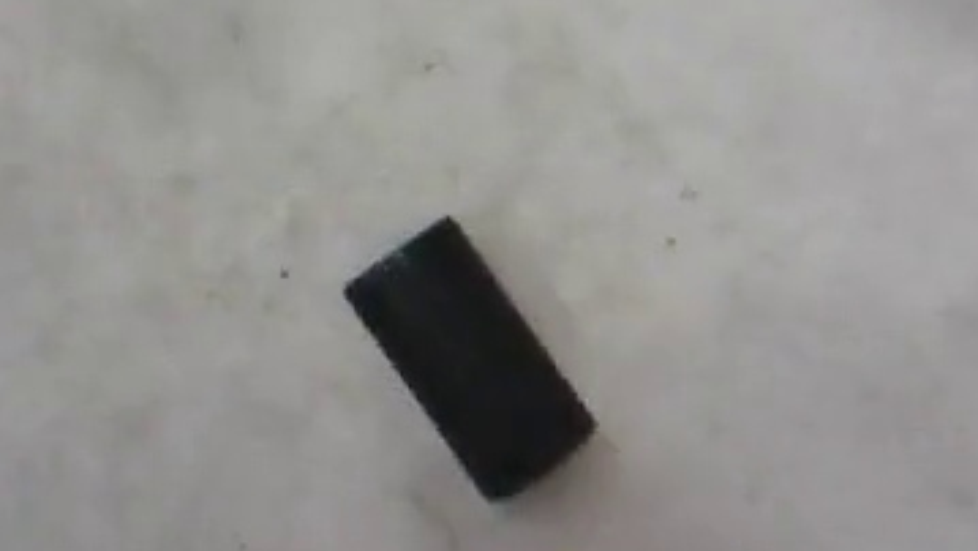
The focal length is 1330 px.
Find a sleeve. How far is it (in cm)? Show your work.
Location: (469, 355)
Opposite edges: (394, 249), (549, 473)
Apparent span = √((549 − 394)² + (473 − 249)²) = 272 px
Real span ≈ 3.7 cm
Depth = focal length × real span / apparent span = 1330 × 3.7 / 272 = 18.1 cm
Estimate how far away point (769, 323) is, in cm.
18.8
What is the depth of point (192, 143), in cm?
18.6
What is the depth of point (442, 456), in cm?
19.0
